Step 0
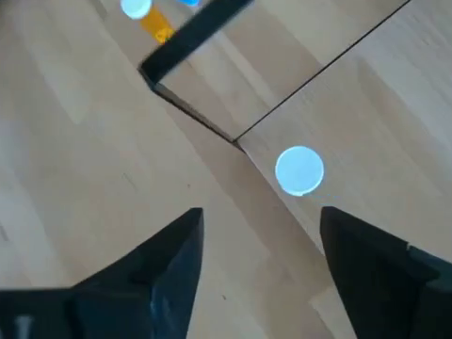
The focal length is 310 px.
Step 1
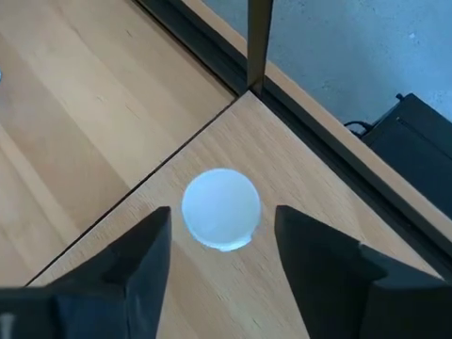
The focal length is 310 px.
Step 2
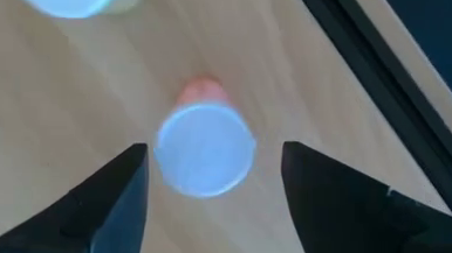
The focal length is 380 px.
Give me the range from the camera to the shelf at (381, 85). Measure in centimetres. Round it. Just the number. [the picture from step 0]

20

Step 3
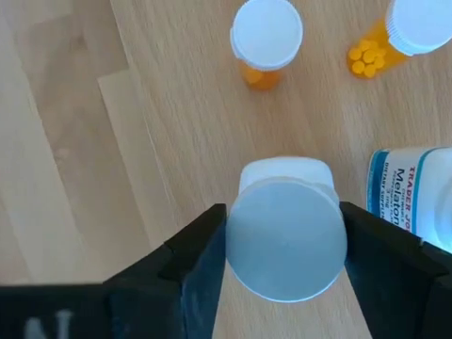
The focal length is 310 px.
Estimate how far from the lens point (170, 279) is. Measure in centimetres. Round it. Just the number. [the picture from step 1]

15

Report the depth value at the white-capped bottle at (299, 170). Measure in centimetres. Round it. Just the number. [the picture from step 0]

15

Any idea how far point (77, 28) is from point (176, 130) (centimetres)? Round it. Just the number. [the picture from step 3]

12

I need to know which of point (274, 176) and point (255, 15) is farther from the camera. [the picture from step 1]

point (274, 176)

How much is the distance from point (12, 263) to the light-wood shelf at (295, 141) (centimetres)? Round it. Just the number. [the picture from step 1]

21

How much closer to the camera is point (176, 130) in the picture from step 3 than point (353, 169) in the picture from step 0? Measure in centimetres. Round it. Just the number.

3

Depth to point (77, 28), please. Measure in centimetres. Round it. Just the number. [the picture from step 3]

22

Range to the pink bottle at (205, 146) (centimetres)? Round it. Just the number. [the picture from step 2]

10

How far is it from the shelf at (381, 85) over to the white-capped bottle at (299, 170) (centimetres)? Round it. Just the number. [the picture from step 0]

10

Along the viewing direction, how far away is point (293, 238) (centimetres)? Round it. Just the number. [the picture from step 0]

25

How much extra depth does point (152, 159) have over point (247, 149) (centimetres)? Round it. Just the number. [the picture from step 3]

5

